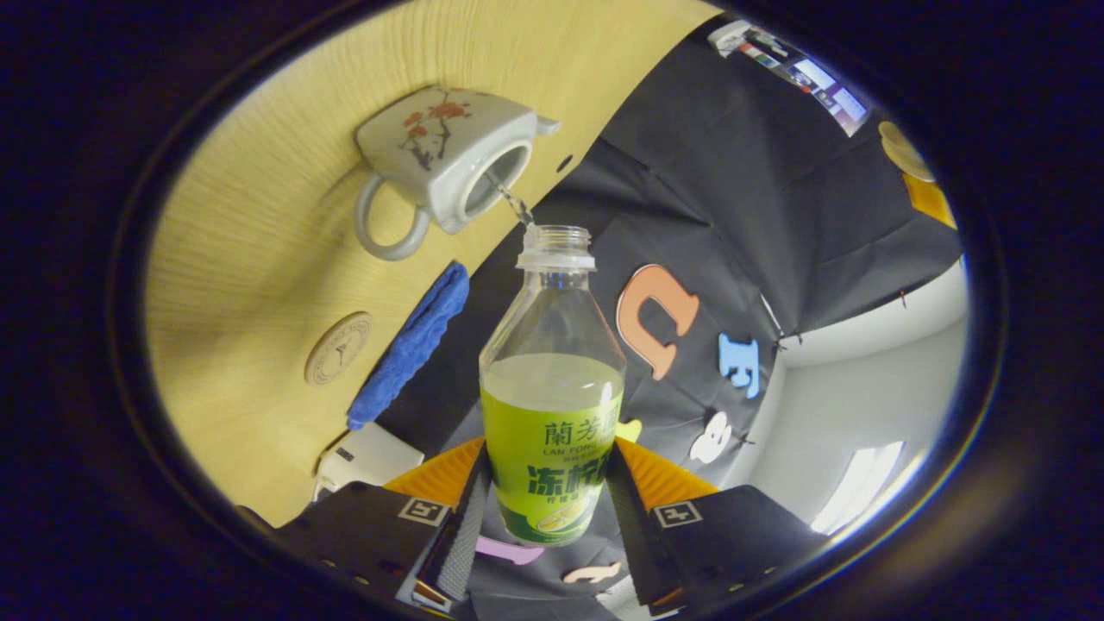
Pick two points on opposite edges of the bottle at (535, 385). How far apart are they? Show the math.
Physical size ≈ 5.5 cm
Edges: (480, 385), (623, 385)
Apparent size = 623 − 480 = 143 px
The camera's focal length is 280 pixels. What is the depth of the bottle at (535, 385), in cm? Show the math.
Distance from the camera = focal length × physical size ÷ apparent size = 280 × 5.5 ÷ 143 = 10.8 cm
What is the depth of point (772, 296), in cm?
110.8
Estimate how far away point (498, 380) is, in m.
0.100
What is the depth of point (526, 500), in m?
0.103
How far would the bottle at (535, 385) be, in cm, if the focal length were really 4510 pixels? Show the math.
Distance from the camera = focal length × physical size ÷ apparent size = 4510 × 5.5 ÷ 143 = 173.5 cm
